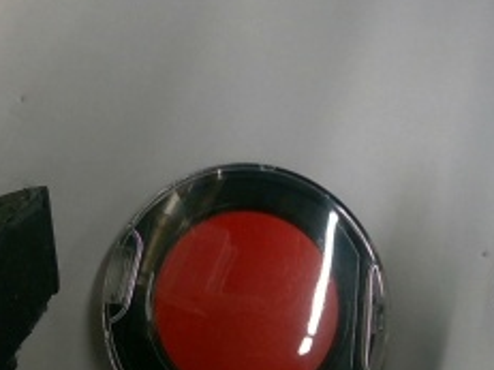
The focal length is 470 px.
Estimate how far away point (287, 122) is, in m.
0.130
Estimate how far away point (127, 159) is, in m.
0.123
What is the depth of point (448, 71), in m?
0.140
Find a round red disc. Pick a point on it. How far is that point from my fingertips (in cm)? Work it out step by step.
Where the fingertips would meet: pixel (277, 204), depth ~ 11.4 cm
Round red disc: pixel (244, 311), depth ~ 10.3 cm
Ahead = object depth - fingertip depth = 10.3 - 11.4 = -1.1 cm
Right of the fingertips ~ -0.8 cm
Down from the fingertips ~ 2.3 cm
Total distance = sqrt(ahead**2 + right**2 + down**2) = sqrt((-1.1)**2 + (-0.8)**2 + 2.3**2) = 2.7 cm
